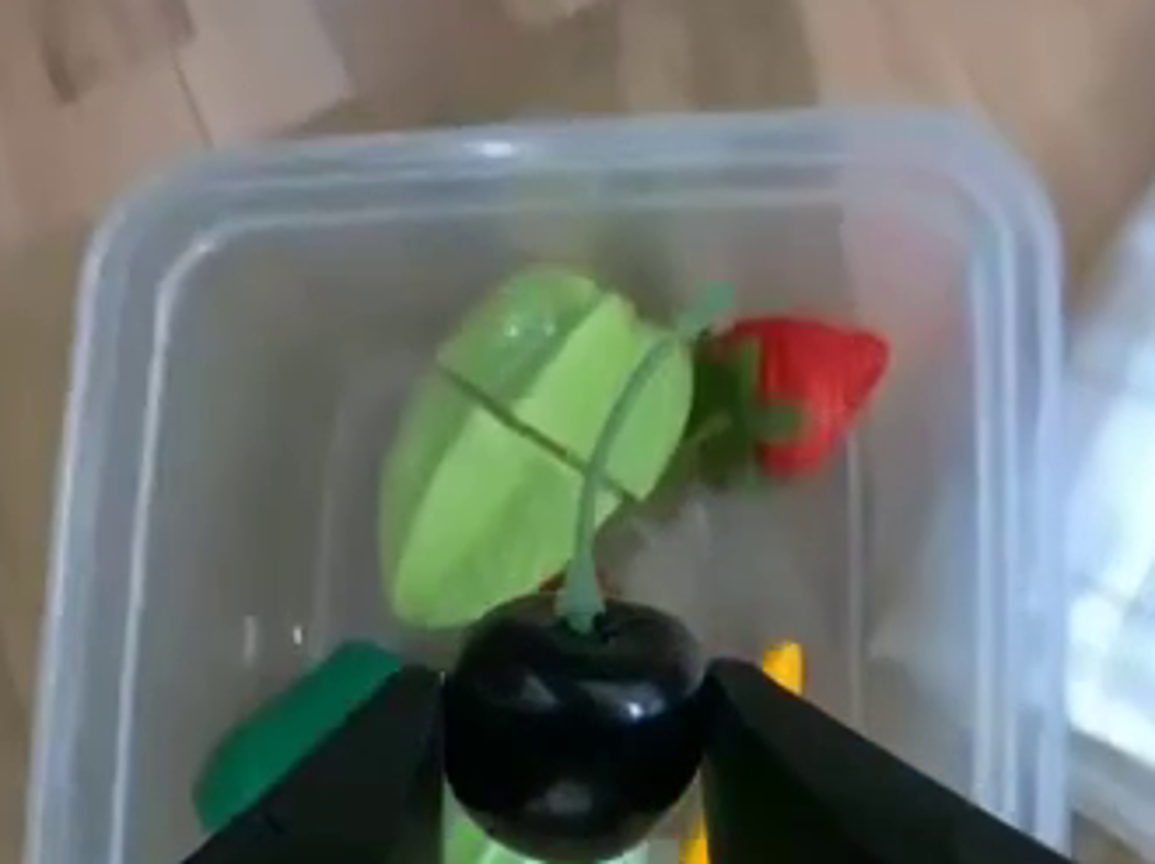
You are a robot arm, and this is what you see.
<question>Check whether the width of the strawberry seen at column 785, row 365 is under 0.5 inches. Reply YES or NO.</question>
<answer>NO</answer>
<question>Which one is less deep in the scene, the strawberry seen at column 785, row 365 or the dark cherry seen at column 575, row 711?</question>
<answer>dark cherry</answer>
